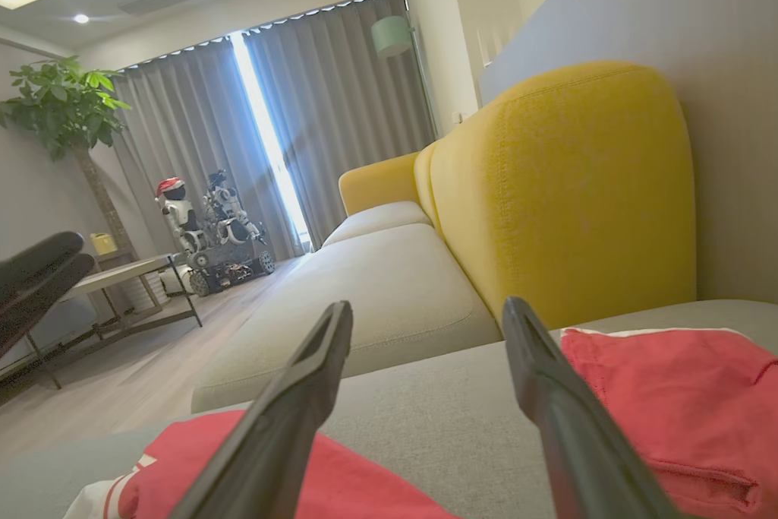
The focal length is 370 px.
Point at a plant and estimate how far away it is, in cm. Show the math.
Location: (61, 102)
Opposite edges: (42, 144), (83, 68)
Apparent size = √((83 - 42)² + (144 - 68)²) = 86 px
Physical size ≈ 65.2 cm
Distance from the camera = focal length · physical size / apparent size = 370 · 65.2 / 86 = 280.5 cm
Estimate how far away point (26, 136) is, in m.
2.591
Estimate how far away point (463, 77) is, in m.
1.895
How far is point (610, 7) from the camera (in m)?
0.653
